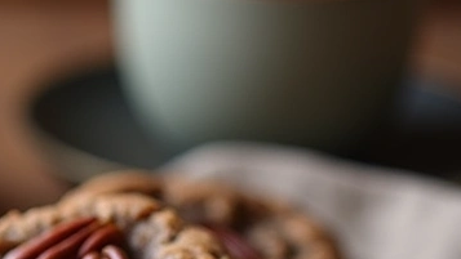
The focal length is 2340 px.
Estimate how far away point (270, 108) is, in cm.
65.4
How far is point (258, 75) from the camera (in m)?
0.648
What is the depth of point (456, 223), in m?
0.580
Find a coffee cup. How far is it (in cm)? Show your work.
Location: (266, 19)
Edge pixels: (115, 32), (419, 5)
Size in the image = √((419 - 115)² + (32 - 5)²) = 305 px
Real size ≈ 8.5 cm
Depth = focal length × real size / size in the image = 2340 × 8.5 / 305 = 65.2 cm
